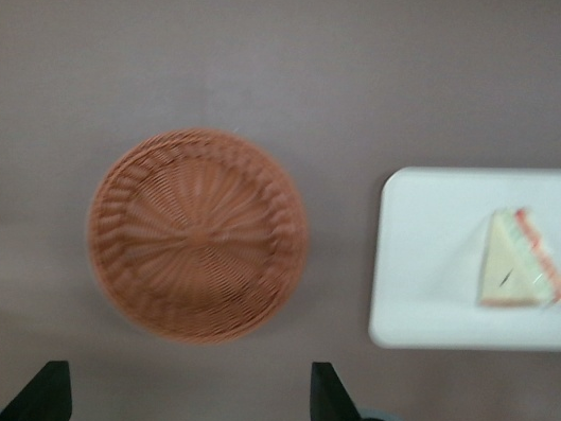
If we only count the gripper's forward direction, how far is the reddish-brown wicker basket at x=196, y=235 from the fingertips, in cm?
43.3 centimetres
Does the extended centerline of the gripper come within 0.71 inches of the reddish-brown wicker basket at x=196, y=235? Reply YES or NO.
NO
